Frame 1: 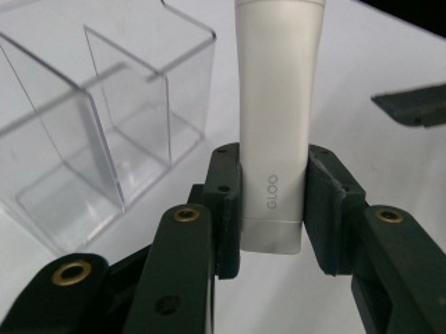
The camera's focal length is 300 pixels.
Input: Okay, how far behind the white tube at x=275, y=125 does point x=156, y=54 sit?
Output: 113 millimetres
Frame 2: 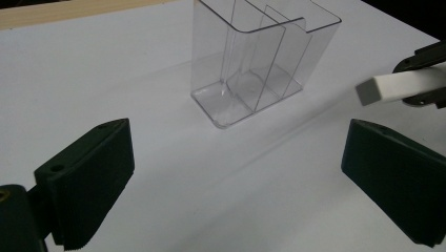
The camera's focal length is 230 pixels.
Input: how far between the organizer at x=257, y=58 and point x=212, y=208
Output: 119 millimetres
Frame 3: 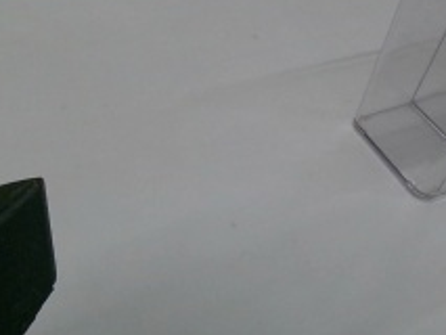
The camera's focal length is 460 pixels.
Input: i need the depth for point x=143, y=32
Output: 276 millimetres
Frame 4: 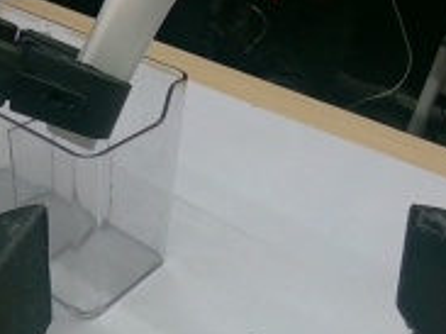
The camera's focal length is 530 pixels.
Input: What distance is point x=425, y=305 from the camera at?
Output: 91 millimetres
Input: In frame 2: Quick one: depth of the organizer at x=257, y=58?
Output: 170 millimetres
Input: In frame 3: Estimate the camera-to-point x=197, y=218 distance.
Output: 191 millimetres
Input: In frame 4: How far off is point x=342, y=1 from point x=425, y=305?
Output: 1712 millimetres
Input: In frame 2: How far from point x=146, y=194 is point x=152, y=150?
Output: 40 millimetres
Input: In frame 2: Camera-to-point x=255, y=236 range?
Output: 165 millimetres
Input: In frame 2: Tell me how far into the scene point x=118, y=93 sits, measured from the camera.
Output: 233 millimetres
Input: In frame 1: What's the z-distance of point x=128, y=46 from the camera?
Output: 193 millimetres
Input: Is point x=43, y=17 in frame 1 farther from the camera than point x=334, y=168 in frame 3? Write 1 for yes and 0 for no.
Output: 0
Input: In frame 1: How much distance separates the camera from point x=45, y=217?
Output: 140 millimetres
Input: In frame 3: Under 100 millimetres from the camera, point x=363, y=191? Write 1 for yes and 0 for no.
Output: 0
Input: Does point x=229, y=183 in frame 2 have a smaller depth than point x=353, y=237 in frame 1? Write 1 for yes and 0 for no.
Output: 0
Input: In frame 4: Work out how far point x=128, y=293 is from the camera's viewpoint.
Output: 246 millimetres
